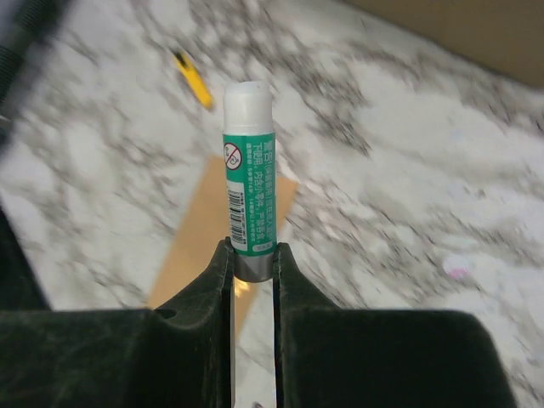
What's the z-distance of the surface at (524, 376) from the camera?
Looks like 25.4 centimetres.

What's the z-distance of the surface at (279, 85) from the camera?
Looks like 37.7 centimetres.

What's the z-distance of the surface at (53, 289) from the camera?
Looks like 39.7 centimetres.

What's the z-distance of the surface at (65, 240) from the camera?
Looks like 41.0 centimetres.

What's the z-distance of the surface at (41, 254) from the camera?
Looks like 41.6 centimetres.

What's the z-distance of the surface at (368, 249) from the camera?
Looks like 30.8 centimetres.

